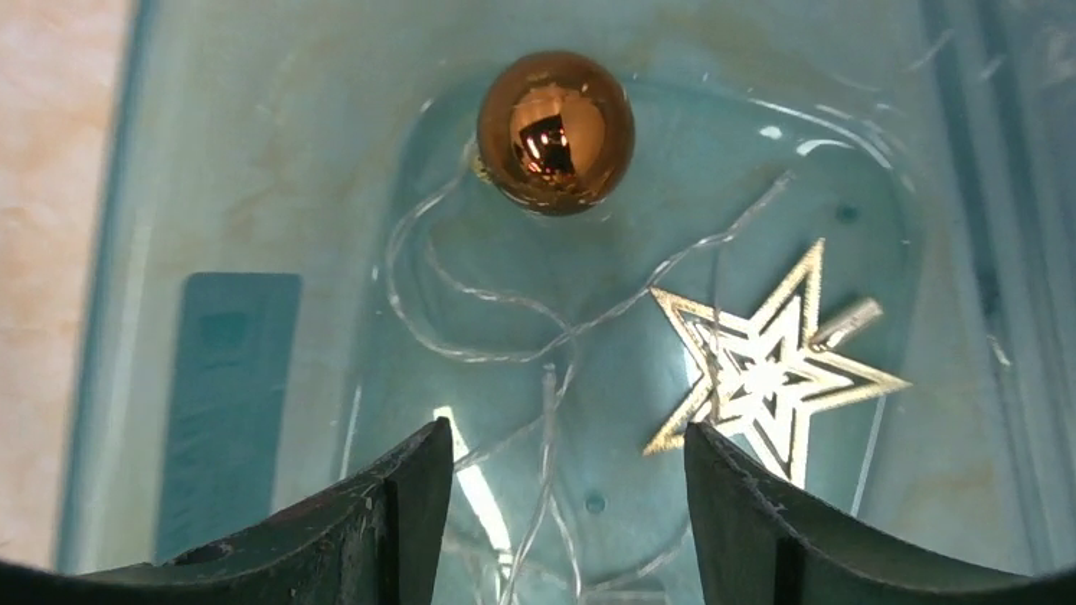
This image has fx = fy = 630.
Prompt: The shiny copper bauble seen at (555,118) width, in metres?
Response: 0.046 metres

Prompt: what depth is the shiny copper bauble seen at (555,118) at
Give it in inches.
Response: 7.0 inches

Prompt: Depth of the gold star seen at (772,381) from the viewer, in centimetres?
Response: 22.1 centimetres

